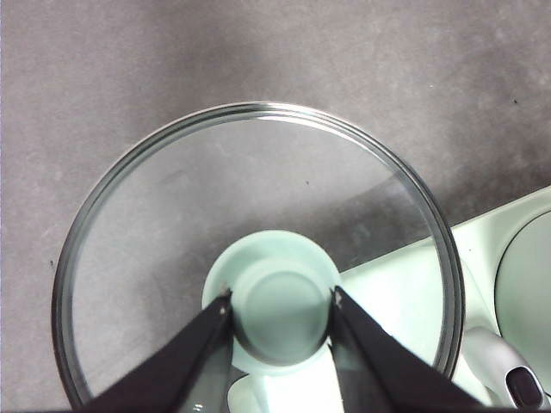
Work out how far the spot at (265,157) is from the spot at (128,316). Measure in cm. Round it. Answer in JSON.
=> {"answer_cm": 19}
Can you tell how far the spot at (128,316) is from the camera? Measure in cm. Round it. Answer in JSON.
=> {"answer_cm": 34}
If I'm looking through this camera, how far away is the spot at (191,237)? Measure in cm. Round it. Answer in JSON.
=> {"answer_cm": 35}
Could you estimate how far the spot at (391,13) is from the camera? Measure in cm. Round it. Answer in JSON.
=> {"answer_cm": 40}
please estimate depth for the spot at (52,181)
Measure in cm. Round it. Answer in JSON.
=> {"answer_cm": 35}
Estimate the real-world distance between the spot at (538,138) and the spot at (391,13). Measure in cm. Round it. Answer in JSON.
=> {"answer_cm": 19}
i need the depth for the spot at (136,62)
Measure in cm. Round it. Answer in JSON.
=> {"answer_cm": 38}
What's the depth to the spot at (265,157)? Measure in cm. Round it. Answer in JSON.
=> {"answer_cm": 37}
